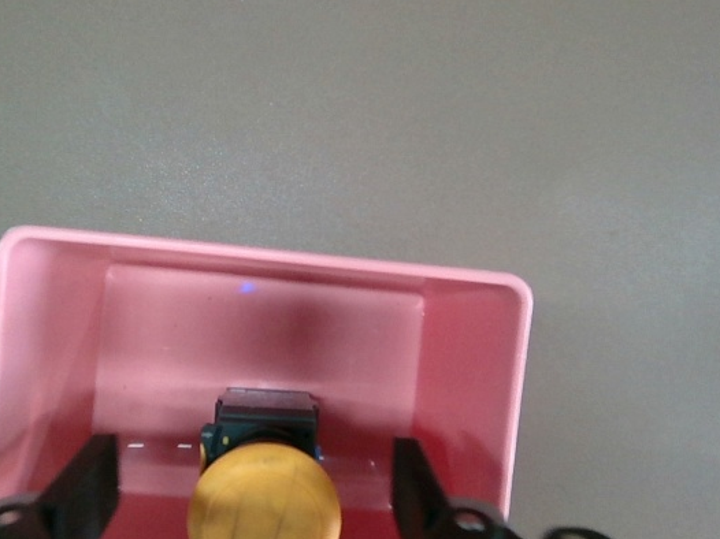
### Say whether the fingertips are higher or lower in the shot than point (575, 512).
Higher.

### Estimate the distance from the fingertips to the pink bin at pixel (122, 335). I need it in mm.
80

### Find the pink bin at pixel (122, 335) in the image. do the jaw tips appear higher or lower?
Lower.

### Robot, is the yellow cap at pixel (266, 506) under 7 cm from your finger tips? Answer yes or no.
Yes.

